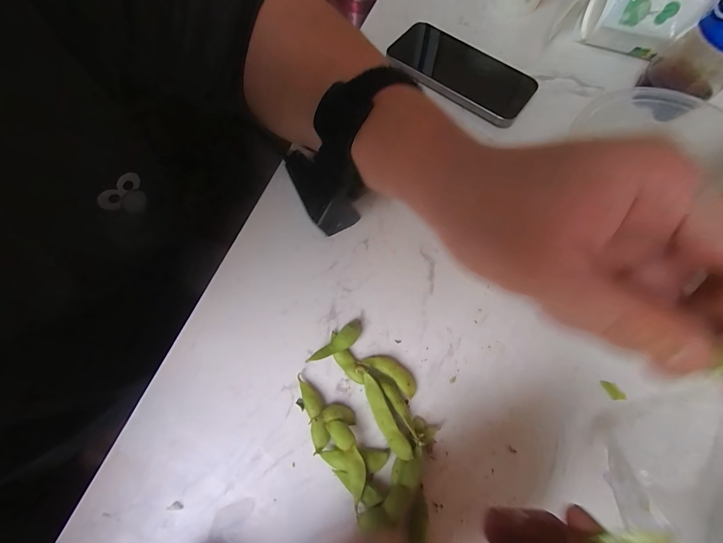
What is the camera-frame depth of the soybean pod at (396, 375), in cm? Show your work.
Opposite edges: (365, 357), (414, 395)
Actual size across the view ≈ 4.3 cm
Size in pixels = sqrt((414 - 365)^2 + (395 - 357)^2) = 62 px
Focal length ≈ 310 px
Distance = focal length * actual size / size in pixels = 310 * 4.3 / 62 = 21.5 cm
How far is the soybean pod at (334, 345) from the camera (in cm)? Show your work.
Opposite edges: (306, 362), (361, 324)
Actual size across the view ≈ 4.7 cm
Size in pixels = sqrt((361 - 306)^2 + (362 - 324)^2) = 67 px
Distance = focal length * actual size / size in pixels = 310 * 4.7 / 67 = 21.7 cm
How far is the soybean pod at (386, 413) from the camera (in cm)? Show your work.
Opposite edges: (363, 373), (408, 460)
Actual size across the view ≈ 6.4 cm
Size in pixels = sqrt((408 - 363)^2 + (460 - 373)^2) = 98 px
Distance = focal length * actual size / size in pixels = 310 * 6.4 / 98 = 20.2 cm
